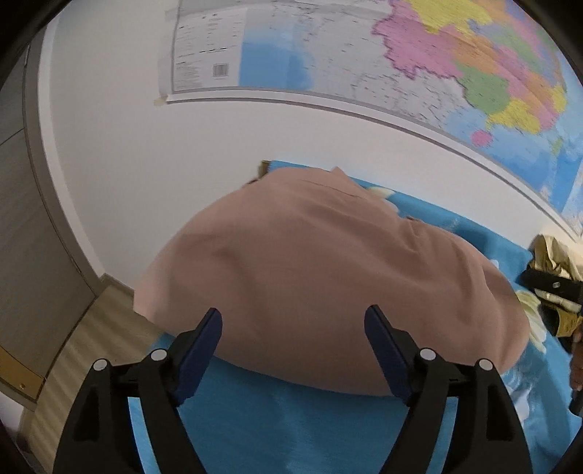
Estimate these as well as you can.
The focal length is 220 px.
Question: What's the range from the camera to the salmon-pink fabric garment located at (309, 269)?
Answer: 150 mm

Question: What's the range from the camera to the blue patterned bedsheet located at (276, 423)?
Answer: 115 mm

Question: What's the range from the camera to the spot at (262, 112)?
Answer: 279 mm

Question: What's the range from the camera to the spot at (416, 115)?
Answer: 224 mm

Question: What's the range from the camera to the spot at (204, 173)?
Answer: 368 mm

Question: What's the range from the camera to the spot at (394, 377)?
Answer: 74 mm

